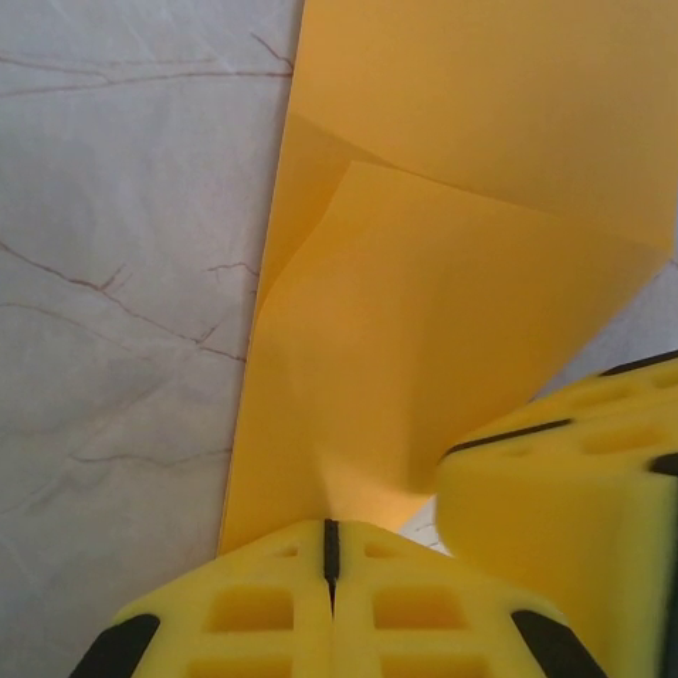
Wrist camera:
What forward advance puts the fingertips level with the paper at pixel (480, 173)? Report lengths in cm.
The paper at pixel (480, 173) is 3.3 cm ahead.
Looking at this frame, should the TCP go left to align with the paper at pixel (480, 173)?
no
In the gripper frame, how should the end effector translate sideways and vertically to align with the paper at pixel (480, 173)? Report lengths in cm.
You'd move 2.6 cm right and 5.6 cm up.
